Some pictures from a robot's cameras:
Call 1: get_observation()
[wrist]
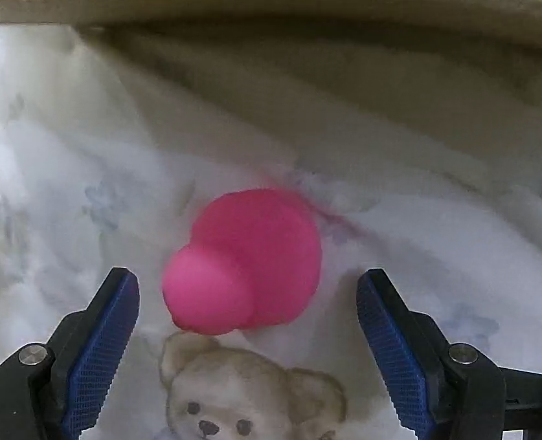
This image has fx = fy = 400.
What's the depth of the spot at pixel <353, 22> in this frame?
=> 0.120 m.
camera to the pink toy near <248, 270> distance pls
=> 0.107 m.
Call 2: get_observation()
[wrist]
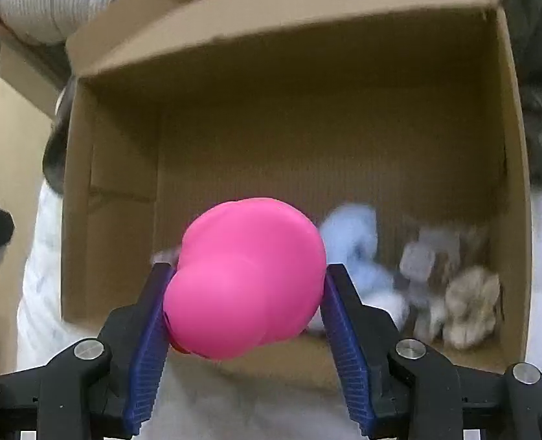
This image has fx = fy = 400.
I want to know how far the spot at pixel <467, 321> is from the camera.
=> 0.213 m.
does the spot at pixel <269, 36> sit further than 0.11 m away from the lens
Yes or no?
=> Yes.
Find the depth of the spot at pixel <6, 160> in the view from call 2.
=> 1.417 m.
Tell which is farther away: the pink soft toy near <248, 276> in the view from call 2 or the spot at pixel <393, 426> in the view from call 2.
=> The pink soft toy near <248, 276> in the view from call 2.
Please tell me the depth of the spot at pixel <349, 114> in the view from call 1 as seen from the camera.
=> 0.123 m.
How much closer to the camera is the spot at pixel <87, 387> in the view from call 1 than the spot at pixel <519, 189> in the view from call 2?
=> 0.083 m.
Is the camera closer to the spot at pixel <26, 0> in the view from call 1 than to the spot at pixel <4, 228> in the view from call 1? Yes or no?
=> Yes.
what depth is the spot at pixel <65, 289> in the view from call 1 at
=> 0.162 m.
